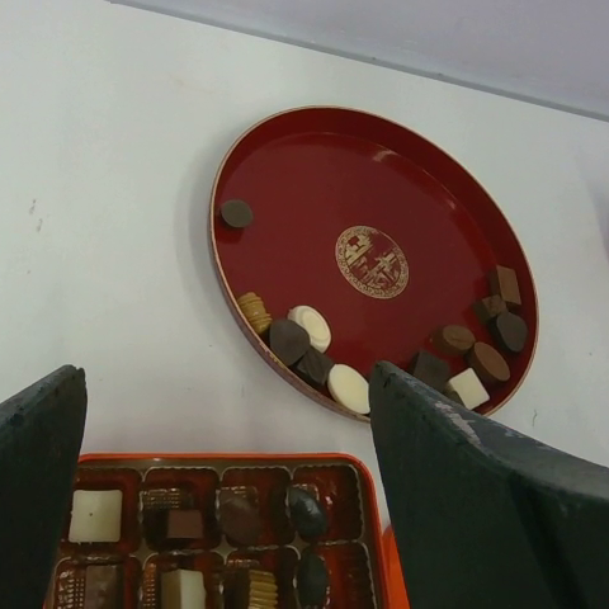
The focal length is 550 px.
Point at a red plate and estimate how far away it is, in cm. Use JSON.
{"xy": [345, 184], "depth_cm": 49.6}
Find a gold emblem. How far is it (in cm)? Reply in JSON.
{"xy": [372, 263], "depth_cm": 46.4}
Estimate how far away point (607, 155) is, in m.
0.67
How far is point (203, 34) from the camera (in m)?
0.53
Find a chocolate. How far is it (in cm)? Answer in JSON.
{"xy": [289, 339], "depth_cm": 38.6}
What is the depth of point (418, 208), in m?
0.51
